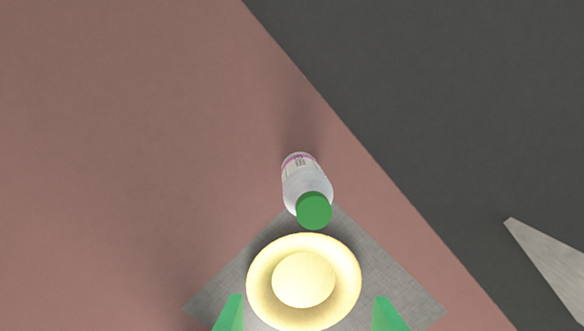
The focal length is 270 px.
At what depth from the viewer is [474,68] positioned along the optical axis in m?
1.17

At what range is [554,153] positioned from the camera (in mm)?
1293

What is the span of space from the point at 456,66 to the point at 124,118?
4.298 ft

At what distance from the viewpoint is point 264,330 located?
1.345ft

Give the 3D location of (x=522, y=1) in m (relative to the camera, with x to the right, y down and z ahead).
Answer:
(0.971, -0.689, 1.119)

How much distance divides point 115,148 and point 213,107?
0.13 metres

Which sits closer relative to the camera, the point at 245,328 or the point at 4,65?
the point at 4,65

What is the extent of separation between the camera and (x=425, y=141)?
1.24 metres

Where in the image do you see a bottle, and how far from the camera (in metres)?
(306, 190), 0.231 metres

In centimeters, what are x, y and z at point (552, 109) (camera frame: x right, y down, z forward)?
(121.7, -26.2, 123.9)

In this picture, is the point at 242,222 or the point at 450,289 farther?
the point at 450,289

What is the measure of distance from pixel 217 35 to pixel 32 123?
9.71 inches

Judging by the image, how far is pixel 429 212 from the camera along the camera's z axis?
1.33m

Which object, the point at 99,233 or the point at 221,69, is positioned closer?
the point at 221,69

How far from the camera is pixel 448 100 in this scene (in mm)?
1200

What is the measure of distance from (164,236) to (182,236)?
0.02m

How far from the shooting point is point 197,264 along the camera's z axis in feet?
1.24

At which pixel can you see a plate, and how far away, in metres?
(304,282), 0.389 metres

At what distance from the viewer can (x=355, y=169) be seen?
35.6 cm
